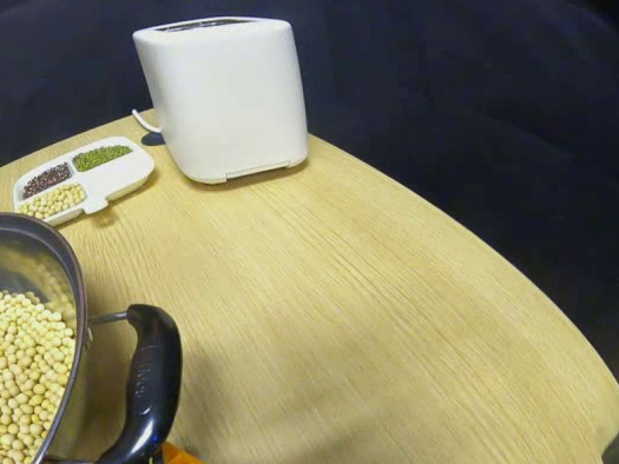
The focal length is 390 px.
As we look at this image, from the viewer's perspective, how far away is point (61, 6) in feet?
1.39

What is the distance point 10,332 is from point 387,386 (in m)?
0.23

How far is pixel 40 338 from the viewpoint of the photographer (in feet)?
0.58

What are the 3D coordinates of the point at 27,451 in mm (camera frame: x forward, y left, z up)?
(116, 127, -124)

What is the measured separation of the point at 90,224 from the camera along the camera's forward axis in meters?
0.29

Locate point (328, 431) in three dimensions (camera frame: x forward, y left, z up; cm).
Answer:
(15.5, -1.7, -10.1)

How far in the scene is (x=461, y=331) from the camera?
0.681 ft

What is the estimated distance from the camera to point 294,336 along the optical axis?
20.1cm

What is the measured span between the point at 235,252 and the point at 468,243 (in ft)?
0.58

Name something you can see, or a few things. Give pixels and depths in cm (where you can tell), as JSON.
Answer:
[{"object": "pot handle", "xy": [146, 389]}, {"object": "wooden table", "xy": [368, 324], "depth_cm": 21.0}]

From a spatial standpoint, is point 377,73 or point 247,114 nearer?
point 247,114

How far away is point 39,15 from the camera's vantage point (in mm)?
406

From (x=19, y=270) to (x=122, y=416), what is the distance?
0.464 feet

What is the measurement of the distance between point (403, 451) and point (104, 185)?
1.111ft

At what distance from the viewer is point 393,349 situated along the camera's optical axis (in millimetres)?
197

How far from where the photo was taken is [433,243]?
27.1cm

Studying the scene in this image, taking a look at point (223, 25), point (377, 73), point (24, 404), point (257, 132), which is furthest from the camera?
point (377, 73)

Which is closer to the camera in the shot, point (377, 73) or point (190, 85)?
point (190, 85)
